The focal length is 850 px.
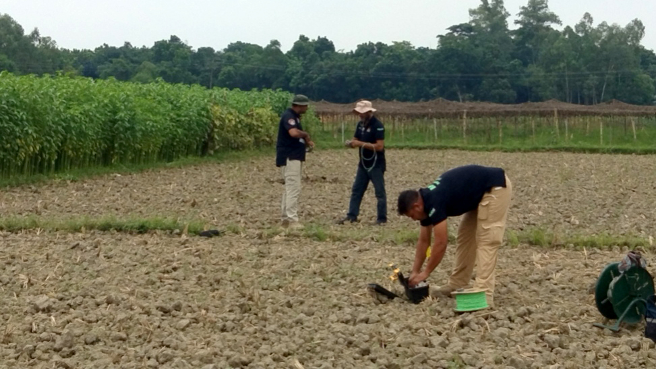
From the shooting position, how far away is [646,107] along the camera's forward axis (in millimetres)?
43156

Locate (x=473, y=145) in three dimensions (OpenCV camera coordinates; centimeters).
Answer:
(607, -163, 3550)

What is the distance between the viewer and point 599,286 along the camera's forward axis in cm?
638

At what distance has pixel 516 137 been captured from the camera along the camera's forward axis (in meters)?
41.1

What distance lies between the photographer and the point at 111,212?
1341 cm

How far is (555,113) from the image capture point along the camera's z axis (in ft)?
131

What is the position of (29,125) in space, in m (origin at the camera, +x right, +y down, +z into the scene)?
(-5.99, -1.18, 17.08)

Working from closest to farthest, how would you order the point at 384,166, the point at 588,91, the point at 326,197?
the point at 384,166, the point at 326,197, the point at 588,91

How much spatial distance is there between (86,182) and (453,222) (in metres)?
8.49

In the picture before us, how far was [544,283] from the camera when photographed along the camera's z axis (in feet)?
25.9

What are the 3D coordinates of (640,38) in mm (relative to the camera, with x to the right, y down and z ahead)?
(28389, -13244, 77500)

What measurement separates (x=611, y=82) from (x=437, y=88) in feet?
46.3

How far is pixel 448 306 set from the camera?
707cm

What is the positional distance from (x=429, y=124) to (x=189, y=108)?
20.9 meters

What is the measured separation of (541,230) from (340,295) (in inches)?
177

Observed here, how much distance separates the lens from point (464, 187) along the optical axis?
272 inches

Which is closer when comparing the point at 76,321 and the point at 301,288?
the point at 76,321

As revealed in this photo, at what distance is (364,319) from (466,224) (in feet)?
4.67

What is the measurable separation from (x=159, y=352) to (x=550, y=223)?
316 inches

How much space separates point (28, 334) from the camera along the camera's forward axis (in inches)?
245

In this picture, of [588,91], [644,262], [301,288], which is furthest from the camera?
[588,91]

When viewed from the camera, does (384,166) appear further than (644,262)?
Yes

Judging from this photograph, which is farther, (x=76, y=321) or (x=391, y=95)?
(x=391, y=95)
